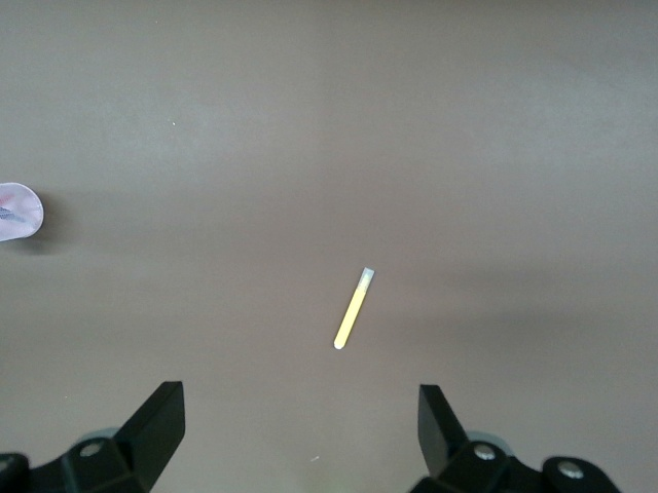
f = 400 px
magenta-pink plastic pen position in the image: No magenta-pink plastic pen visible.
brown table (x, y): (329, 134)
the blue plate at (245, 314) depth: Blue plate not visible.
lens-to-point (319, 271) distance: 59.9 cm.
